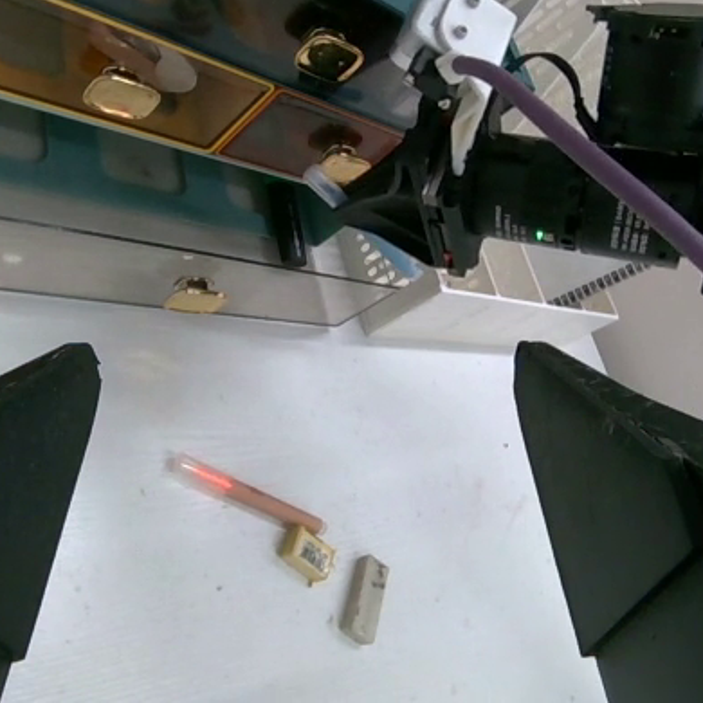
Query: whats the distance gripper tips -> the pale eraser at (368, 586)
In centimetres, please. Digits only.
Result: 39
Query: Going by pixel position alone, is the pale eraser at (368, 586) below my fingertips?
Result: yes
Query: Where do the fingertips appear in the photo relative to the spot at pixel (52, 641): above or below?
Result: above
